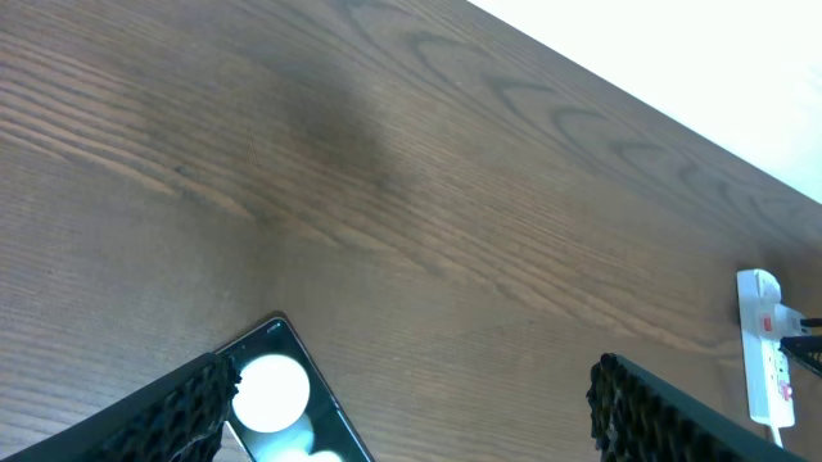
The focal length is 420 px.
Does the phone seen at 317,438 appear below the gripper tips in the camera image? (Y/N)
Y.
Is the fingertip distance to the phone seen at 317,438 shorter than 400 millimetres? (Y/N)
Y.
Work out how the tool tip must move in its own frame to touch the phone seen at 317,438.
75 millimetres to the left; 215 millimetres down; 148 millimetres forward.
